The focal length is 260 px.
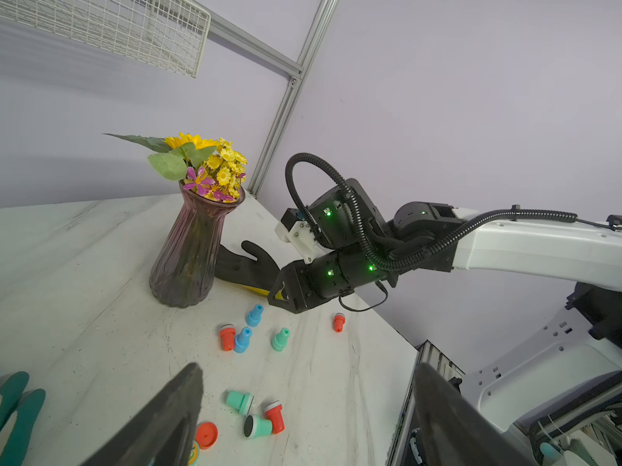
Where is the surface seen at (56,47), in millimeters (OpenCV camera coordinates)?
(-386, -264, 394)

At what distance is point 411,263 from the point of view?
0.957 ft

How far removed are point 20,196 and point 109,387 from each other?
38.2cm

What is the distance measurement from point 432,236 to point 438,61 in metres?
0.529

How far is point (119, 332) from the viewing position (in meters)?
0.384

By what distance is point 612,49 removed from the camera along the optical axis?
1.539 feet

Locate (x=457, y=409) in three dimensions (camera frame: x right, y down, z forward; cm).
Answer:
(4.1, 4.6, 7.4)

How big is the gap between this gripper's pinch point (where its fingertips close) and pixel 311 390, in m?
0.423

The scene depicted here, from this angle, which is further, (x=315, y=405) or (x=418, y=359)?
(x=418, y=359)

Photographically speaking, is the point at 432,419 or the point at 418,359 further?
the point at 418,359

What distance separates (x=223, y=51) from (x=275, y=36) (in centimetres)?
15.8

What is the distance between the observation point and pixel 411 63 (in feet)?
2.096

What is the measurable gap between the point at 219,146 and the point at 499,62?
606 mm

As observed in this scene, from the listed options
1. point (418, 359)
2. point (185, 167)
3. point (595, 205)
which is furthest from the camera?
point (418, 359)

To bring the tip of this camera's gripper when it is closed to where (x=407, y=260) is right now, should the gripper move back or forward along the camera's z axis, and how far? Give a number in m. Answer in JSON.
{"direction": "forward", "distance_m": 0.197}

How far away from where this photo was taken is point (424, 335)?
2.469 ft

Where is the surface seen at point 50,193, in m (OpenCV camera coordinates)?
(-0.493, -0.070, 0.496)

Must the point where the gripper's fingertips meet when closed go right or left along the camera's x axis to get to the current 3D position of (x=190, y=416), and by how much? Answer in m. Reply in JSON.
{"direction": "left", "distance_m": 0.039}

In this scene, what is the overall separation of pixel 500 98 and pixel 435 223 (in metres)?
0.474

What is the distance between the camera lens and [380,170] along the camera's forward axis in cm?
72.8

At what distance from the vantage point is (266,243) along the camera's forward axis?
2.384 feet

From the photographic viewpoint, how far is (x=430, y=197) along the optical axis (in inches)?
26.55

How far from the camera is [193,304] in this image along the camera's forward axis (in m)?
0.471

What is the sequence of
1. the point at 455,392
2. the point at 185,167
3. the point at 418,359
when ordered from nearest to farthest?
the point at 455,392 < the point at 185,167 < the point at 418,359

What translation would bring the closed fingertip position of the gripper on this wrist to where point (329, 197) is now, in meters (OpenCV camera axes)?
(0.021, -0.089, 0.215)

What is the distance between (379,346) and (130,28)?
29.96 inches

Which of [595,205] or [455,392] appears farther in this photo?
[595,205]
